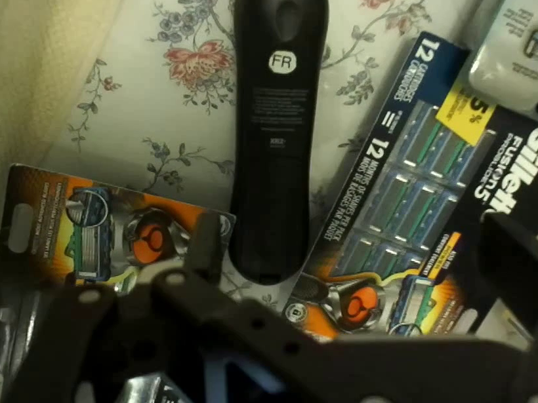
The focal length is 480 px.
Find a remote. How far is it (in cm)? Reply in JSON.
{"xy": [278, 121], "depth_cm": 26.9}
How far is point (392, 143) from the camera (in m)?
0.281
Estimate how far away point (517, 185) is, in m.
0.290
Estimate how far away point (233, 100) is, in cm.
29.2
